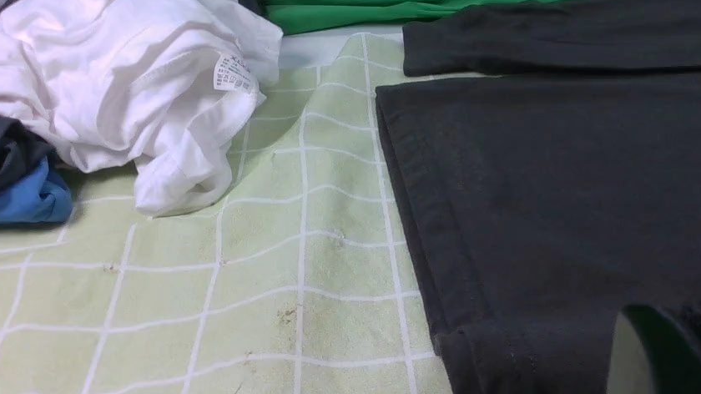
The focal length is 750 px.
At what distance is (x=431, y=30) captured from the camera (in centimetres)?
57.4

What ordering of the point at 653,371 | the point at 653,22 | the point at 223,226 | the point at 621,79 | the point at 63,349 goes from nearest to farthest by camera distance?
the point at 653,371 < the point at 63,349 < the point at 223,226 < the point at 621,79 < the point at 653,22

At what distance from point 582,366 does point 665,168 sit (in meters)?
0.153

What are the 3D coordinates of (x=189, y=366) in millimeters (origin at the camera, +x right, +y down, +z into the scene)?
(-68, 72, 327)

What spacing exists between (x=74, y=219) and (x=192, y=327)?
0.128 metres

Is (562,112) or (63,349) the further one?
(562,112)

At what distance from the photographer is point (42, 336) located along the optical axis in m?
0.354

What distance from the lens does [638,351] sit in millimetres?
100

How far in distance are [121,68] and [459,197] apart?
8.05 inches

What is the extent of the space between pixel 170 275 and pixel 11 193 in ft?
0.359

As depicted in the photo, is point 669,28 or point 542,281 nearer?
point 542,281

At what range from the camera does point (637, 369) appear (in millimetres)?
98

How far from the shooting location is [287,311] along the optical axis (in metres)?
0.346

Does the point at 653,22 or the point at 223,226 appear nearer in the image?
the point at 223,226

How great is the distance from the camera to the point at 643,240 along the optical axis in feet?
1.181

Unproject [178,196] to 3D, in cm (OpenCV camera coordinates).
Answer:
(-9.4, 0.0, 41.8)

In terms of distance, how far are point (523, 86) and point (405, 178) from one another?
12.3 centimetres

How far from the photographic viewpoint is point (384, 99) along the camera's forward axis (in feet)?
1.628

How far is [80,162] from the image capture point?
0.456 m

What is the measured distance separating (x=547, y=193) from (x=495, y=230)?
0.134 ft

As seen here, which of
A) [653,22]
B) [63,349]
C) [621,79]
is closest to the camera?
[63,349]

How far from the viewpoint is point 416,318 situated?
1.110 feet

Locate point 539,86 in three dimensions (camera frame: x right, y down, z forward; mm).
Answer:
(124, -73, 489)
